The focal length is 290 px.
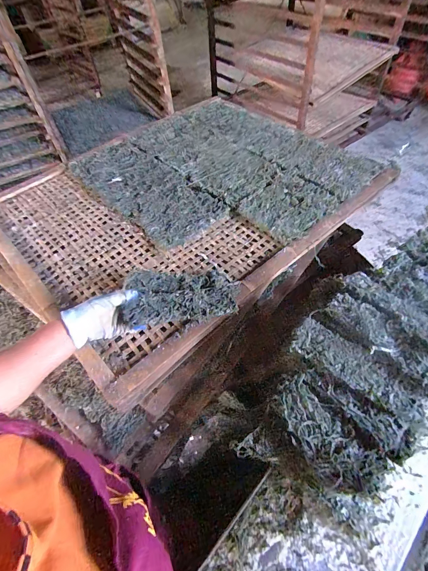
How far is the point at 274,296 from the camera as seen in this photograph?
772mm

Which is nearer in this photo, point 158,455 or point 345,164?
point 158,455

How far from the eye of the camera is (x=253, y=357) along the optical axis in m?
0.672

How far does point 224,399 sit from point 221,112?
3.468 feet

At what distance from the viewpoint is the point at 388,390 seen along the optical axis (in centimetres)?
43.3

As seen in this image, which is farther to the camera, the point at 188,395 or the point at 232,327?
the point at 232,327

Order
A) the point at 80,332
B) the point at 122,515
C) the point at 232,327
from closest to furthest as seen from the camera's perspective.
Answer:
the point at 122,515, the point at 80,332, the point at 232,327

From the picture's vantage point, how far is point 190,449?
556 mm

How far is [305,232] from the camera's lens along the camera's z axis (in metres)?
0.726

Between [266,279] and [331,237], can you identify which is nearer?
[266,279]

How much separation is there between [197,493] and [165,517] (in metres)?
0.068

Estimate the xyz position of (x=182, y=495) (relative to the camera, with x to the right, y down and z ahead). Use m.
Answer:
(-0.059, 0.396, 0.502)

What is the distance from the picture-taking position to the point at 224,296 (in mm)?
563

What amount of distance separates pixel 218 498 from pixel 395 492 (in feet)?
0.981

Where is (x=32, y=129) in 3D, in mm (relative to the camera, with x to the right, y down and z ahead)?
(-1250, -1049, 2118)

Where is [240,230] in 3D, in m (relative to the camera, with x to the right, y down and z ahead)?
(0.065, -0.134, 0.760)

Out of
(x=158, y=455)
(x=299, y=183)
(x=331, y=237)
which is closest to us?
(x=158, y=455)

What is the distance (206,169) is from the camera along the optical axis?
90.1 centimetres

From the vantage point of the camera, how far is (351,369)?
17.60 inches

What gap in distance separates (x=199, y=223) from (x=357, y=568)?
715 mm

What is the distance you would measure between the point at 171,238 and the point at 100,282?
0.196 metres

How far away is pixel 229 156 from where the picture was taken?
94.6 centimetres

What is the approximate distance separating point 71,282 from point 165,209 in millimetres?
300
